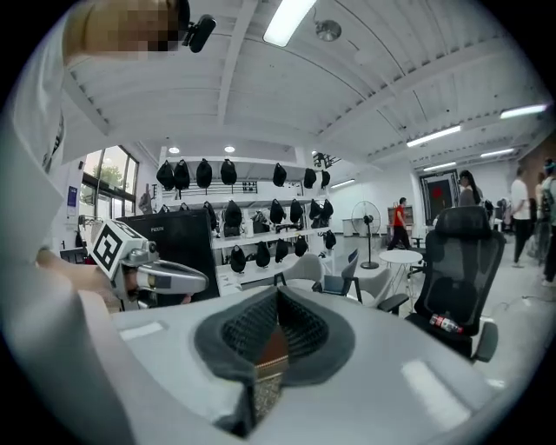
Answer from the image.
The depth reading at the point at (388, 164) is 3.6 m.
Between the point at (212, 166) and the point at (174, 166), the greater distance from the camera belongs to the point at (212, 166).
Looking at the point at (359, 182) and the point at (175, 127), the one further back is the point at (359, 182).
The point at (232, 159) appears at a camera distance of 1.2 m.
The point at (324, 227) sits 1.8 m from the camera.
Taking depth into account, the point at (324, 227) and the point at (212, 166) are 1.6 m apart.
